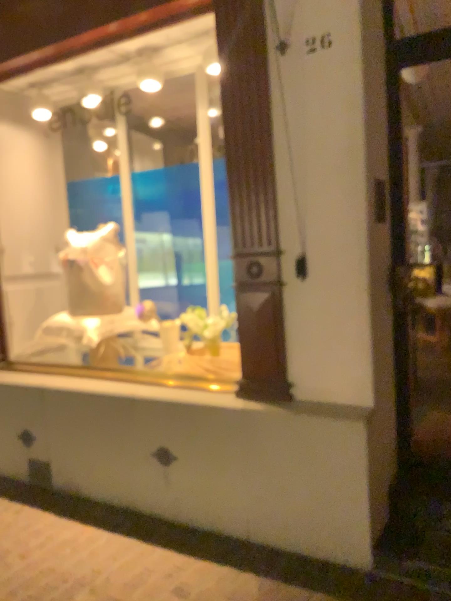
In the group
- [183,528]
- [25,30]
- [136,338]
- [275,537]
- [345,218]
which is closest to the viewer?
[345,218]

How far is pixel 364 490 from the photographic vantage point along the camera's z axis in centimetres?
225

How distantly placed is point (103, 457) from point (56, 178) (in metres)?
2.45

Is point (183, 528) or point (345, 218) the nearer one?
point (345, 218)

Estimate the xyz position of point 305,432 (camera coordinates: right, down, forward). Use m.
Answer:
(0.37, 0.63, 2.34)

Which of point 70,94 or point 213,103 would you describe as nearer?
point 213,103

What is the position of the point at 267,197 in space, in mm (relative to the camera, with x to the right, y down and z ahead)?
(208, -465, 2455)

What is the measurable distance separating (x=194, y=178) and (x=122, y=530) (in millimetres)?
2314

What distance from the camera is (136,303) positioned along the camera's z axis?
13.3ft

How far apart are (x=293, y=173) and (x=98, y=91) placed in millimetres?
2058

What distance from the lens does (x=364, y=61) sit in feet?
7.73

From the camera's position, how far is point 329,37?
2221 mm

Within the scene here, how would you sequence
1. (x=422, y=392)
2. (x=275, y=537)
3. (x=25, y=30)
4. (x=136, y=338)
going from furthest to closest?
(x=422, y=392)
(x=136, y=338)
(x=25, y=30)
(x=275, y=537)

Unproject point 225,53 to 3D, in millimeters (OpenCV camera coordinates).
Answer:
(5, -1165, 2479)

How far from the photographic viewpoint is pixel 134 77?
3.48 metres

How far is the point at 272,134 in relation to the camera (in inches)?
94.9

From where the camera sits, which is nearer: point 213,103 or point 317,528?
point 317,528

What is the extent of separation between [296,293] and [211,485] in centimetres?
109

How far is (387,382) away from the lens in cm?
264

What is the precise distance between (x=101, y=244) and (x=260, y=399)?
5.84ft

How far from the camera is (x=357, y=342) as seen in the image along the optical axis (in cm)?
232

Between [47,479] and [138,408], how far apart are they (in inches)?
38.2

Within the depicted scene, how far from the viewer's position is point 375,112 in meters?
2.48
